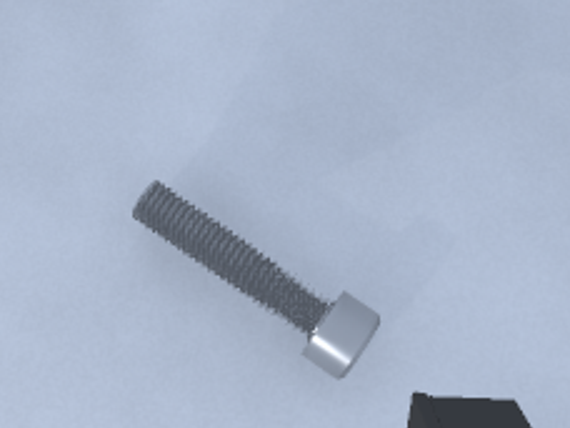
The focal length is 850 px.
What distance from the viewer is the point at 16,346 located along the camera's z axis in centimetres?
14.2

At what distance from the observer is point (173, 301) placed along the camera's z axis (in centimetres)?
14.5

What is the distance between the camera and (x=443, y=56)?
159mm

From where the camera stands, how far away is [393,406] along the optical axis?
0.471 ft

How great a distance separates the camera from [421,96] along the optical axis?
6.18 inches

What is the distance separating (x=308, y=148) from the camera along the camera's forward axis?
0.153 meters

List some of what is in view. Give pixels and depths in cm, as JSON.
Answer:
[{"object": "bolt", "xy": [256, 276], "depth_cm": 13.8}]
